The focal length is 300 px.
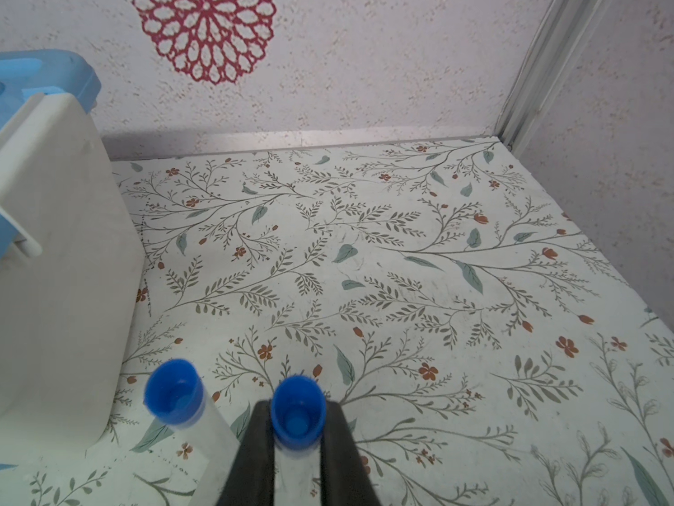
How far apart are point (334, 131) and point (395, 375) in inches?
14.68

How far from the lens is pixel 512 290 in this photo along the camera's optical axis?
1.080 ft

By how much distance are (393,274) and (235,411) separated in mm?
193

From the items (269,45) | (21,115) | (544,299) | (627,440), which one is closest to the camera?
(21,115)

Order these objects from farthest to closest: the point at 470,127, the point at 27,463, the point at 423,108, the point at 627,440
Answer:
the point at 470,127 > the point at 423,108 > the point at 627,440 > the point at 27,463

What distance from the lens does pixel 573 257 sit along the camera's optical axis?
1.191 ft

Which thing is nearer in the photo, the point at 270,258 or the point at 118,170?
the point at 270,258

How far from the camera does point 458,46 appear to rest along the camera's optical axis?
0.45 meters

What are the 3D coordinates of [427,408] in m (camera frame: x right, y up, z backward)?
(0.068, -0.113, -0.250)

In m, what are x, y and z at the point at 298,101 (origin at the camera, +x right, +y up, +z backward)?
(-0.061, 0.216, -0.455)

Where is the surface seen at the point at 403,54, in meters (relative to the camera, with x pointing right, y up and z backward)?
(0.090, 0.263, -0.439)

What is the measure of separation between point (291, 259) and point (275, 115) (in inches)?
9.92

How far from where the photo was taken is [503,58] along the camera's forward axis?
47.4 cm

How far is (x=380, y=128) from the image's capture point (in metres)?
0.51

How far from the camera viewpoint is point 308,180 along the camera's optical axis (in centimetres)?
41.4

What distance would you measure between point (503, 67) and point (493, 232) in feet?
0.87

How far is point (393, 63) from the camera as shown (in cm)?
44.5

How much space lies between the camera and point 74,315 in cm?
16.9

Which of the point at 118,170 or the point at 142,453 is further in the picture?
the point at 118,170

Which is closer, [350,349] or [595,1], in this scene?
[350,349]

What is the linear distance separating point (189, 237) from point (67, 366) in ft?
0.62

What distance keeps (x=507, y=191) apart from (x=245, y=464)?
449 mm

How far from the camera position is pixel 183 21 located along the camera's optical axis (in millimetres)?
353
